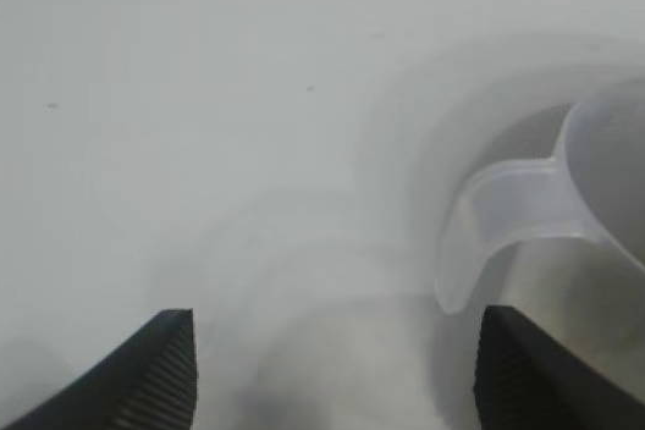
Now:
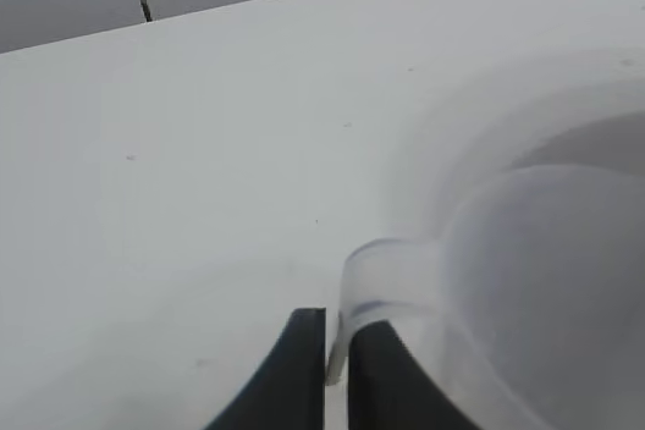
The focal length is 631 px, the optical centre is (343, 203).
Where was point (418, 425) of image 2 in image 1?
on the gripper
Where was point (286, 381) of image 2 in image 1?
on the gripper
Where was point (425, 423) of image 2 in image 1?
on the gripper
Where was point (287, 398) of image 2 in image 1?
on the gripper
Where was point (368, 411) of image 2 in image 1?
on the gripper
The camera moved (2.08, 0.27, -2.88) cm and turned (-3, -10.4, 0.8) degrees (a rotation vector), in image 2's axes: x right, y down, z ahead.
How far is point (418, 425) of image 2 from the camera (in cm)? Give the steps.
Same point in image 1: it moves with the camera, so can't triangulate
Estimated depth ≈ 7.9 cm
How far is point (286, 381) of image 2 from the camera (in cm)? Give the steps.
Same point in image 1: it moves with the camera, so can't triangulate
Estimated depth ≈ 9.0 cm
